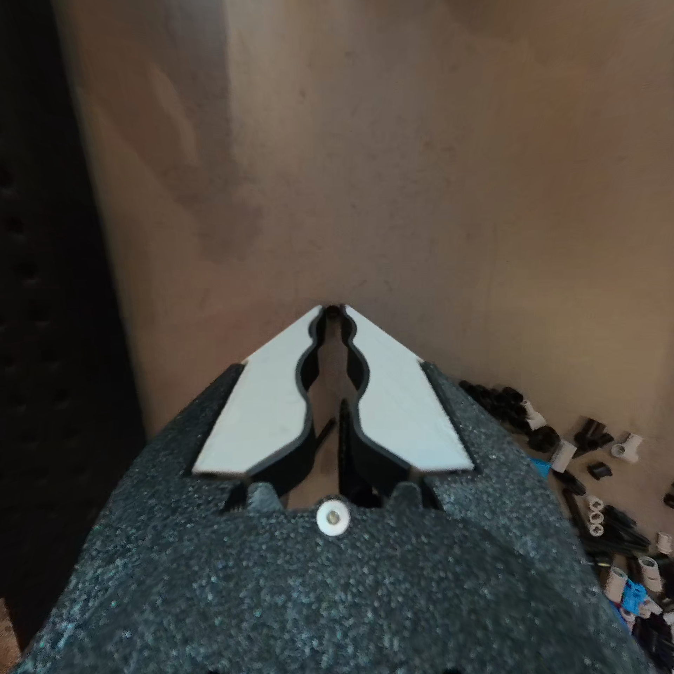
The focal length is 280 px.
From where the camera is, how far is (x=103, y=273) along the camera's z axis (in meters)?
0.15

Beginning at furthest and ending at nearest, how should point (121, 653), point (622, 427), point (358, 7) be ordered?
point (622, 427) → point (358, 7) → point (121, 653)

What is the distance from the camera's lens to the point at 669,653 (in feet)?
0.55

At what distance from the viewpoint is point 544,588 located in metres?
0.04

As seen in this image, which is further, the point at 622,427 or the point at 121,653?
the point at 622,427

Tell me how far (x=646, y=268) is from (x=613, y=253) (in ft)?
0.06

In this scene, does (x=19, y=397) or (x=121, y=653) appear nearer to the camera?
(x=121, y=653)

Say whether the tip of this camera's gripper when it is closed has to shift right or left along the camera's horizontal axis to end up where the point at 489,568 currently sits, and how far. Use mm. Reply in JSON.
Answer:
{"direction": "right", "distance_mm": 25}

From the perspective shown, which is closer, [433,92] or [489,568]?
[489,568]

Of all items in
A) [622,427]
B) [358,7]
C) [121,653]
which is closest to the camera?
[121,653]

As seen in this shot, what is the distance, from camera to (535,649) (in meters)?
0.04

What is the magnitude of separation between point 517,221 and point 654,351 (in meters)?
0.10

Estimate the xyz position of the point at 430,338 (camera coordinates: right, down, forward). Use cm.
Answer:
(5.2, 0.1, 15.6)

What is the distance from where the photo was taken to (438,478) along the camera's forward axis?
6.2 centimetres

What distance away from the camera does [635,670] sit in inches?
1.53

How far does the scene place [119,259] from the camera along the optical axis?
158mm

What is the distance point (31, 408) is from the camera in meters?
0.15

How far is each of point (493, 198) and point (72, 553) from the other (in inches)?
12.02

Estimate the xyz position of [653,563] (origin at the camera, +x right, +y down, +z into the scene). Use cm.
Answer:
(18.0, 12.9, 16.1)

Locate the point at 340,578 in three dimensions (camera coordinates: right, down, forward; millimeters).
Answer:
(1, 38, 44)

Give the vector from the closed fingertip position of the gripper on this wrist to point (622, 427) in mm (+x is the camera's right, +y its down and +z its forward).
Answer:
(160, 65, 5)

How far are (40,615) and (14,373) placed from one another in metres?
0.15

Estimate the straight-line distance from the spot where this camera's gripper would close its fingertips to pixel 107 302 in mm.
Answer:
125

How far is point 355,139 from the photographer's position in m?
0.14

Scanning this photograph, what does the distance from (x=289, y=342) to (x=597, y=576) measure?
0.23 meters

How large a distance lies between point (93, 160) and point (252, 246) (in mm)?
95

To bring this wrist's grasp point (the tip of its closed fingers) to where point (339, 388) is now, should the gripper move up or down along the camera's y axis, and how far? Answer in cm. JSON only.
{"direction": "down", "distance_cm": 4.5}
